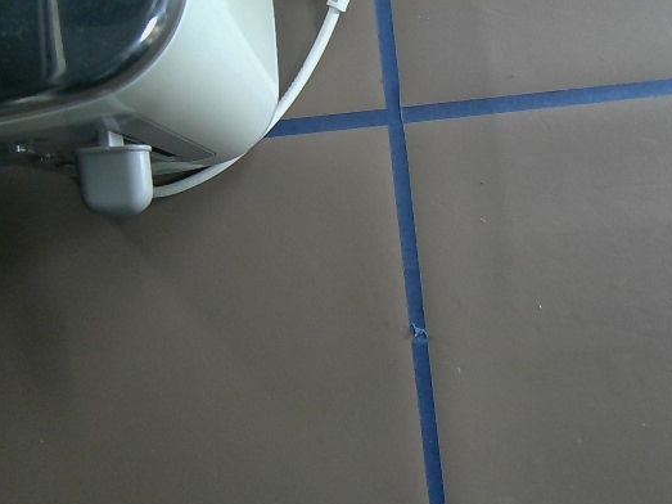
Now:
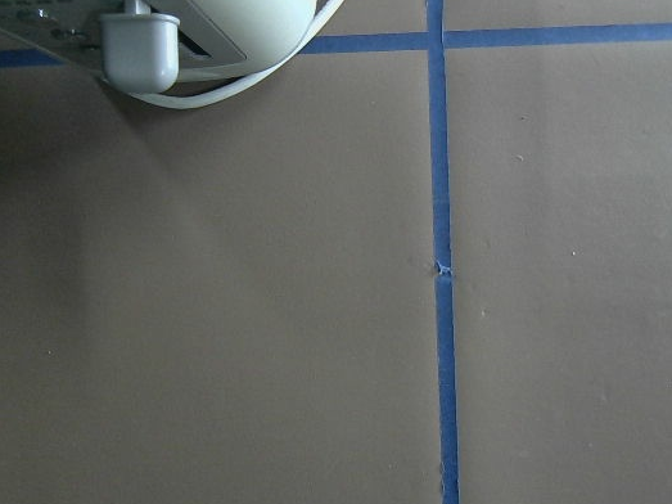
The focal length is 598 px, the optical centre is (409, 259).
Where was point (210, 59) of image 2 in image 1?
[179, 158]
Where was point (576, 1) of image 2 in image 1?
[523, 71]
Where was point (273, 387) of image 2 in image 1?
[262, 457]
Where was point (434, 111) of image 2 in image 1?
[399, 182]
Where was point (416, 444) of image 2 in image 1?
[405, 500]
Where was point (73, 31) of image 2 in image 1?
[49, 156]
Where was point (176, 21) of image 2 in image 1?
[148, 148]
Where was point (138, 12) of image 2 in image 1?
[111, 144]
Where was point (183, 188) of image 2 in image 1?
[162, 272]
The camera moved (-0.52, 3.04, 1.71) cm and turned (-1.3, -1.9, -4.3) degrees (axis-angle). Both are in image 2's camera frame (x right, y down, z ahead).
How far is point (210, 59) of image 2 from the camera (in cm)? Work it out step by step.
Match in image 1: (179, 158)
Lens distortion: small
With the camera's turn undone = (179, 158) rotated by (1.3, 1.9, 4.3) degrees = (209, 129)
Parallax in y = 129 − 59 = 70 px
Pixels from centre = 129 − 259 = -130 px
Depth = (focal length × move down − pixels from centre × move ahead) / parallax = (598 × 3.04 − (-130) × 1.71) / 70 = (1817.92 − (-222.3)) / 70 = 2040.22 / 70 = 29.1 cm
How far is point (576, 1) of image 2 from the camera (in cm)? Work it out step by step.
Match in image 1: (523, 71)
Lens distortion: small
With the camera's turn undone = (523, 71) rotated by (1.3, 1.9, 4.3) degrees = (559, 65)
Parallax in y = 65 − 1 = 64 px
Pixels from centre = 65 − 259 = -194 px
Depth = (focal length × move down − pixels from centre × move ahead) / parallax = (598 × 3.04 − (-194) × 1.71) / 64 = (1817.92 − (-331.74)) / 64 = 2149.66 / 64 = 33.6 cm
